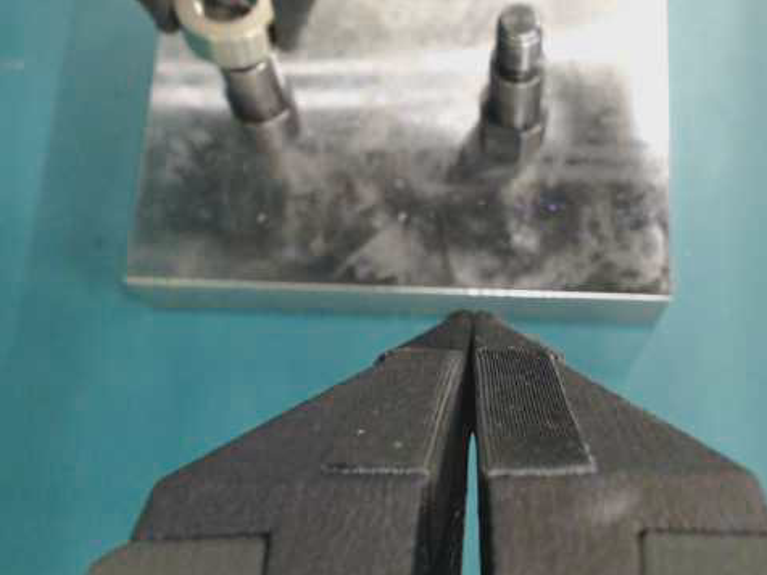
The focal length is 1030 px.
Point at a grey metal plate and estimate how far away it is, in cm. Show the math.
Position in the image: (369, 211)
Edge pixels: (148, 137), (668, 152)
Span in the image = √((668 − 148)² + (152 − 137)²) = 520 px
True span ≈ 14.7 cm
Distance from the camera = focal length × true span ÷ span in the image = 1030 × 14.7 ÷ 520 = 29.1 cm
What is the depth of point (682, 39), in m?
0.325
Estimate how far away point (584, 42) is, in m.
0.302
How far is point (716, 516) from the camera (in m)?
0.084
